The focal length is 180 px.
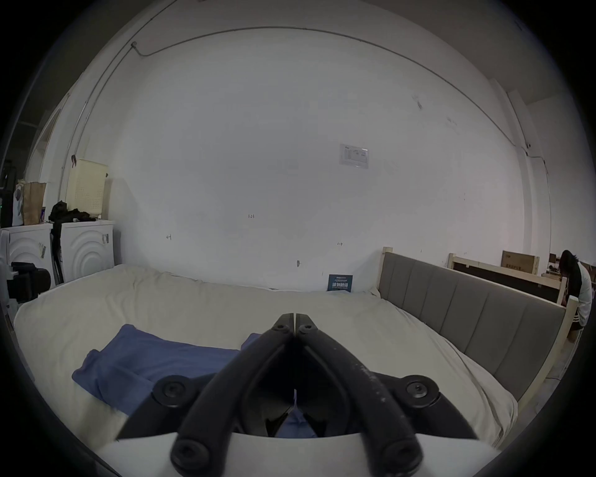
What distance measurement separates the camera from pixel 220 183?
1082mm

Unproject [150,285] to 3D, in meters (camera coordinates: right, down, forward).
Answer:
(-0.848, 0.266, 0.759)

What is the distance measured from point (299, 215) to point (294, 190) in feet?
0.547

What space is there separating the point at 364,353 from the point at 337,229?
80.7 centimetres

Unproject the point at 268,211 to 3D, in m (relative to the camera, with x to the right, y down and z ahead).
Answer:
(-0.190, -0.181, 1.120)

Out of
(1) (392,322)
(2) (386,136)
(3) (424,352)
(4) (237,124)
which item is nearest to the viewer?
(3) (424,352)

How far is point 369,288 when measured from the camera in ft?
3.937

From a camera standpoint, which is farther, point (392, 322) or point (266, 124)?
point (266, 124)

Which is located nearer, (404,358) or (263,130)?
(404,358)

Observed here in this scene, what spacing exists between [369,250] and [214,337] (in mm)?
1081

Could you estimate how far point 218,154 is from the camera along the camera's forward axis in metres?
1.063

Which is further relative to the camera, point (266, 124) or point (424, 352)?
point (266, 124)

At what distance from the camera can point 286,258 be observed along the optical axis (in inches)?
45.18

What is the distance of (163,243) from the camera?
42.30 inches

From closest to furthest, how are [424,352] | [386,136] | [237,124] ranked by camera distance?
[424,352], [237,124], [386,136]

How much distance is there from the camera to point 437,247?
48.63 inches

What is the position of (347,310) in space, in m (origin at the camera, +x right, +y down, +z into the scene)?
(0.256, 0.370, 0.844)

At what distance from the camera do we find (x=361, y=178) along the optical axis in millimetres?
1148

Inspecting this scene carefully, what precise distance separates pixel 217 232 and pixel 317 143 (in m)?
0.919

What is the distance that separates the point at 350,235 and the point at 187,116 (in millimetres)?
1585

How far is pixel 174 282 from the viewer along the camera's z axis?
2.929 feet

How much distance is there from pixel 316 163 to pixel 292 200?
0.998 ft

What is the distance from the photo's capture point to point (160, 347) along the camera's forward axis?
14.50 inches
